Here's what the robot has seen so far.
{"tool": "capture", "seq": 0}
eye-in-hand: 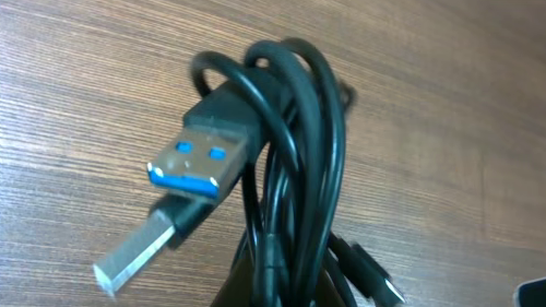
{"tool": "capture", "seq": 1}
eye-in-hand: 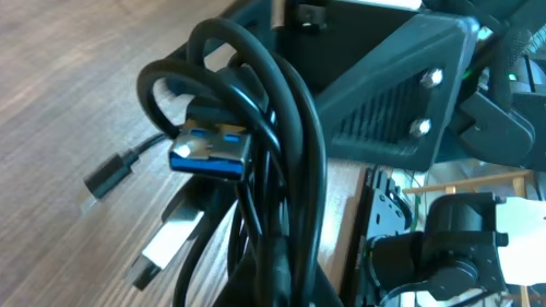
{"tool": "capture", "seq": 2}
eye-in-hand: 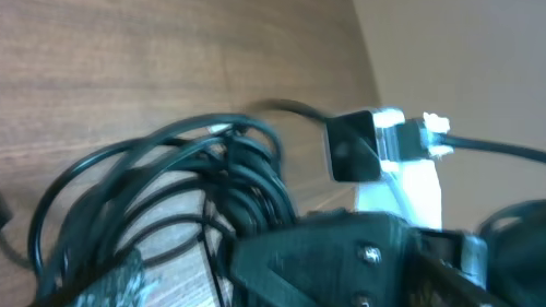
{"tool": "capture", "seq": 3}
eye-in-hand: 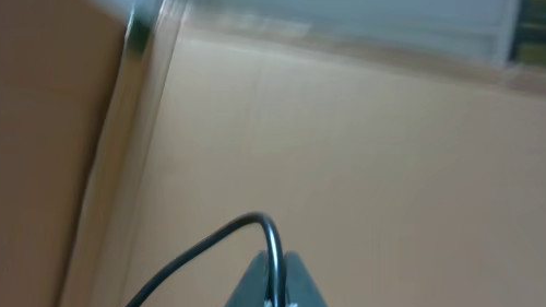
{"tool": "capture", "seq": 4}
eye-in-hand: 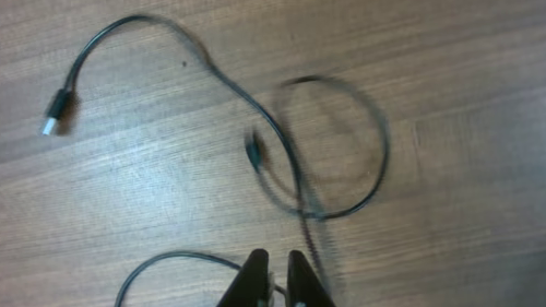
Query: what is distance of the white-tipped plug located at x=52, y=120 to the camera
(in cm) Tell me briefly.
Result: I'd estimate 26 centimetres.
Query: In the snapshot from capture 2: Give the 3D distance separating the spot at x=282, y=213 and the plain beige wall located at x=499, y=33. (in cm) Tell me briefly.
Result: Somewhere around 66 centimetres.
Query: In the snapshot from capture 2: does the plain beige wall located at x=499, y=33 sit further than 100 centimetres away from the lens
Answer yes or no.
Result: no
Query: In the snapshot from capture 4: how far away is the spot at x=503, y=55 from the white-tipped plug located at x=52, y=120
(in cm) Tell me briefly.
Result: The distance is about 33 centimetres.
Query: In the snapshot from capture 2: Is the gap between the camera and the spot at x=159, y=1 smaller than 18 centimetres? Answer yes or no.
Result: no
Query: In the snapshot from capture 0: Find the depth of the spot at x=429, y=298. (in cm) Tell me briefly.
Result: Somewhere near 30 centimetres.
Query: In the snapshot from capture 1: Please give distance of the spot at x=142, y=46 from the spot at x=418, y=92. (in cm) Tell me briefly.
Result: ~30 centimetres
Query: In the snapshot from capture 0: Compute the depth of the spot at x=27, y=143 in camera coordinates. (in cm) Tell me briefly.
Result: Roughly 23 centimetres from the viewpoint.
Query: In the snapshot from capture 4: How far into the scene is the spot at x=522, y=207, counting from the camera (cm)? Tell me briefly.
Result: Around 24 centimetres.
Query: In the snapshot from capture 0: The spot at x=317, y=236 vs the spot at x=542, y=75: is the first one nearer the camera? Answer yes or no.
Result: yes
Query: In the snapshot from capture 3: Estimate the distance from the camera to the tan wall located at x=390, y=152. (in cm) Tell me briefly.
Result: Looks like 47 centimetres.
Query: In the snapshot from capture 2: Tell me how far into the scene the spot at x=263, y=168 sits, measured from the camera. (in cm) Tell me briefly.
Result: It's roughly 15 centimetres from the lens.
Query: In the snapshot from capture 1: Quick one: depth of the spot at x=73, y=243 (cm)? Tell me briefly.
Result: About 25 centimetres from the camera.
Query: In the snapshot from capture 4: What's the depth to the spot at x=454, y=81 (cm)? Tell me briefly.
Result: Around 24 centimetres.
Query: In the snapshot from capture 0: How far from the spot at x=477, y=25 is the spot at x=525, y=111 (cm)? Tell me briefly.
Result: My estimate is 12 centimetres.
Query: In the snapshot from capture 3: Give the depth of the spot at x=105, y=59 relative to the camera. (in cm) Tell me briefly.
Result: Around 46 centimetres.
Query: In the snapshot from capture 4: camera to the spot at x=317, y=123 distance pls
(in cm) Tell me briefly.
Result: That's 25 centimetres.
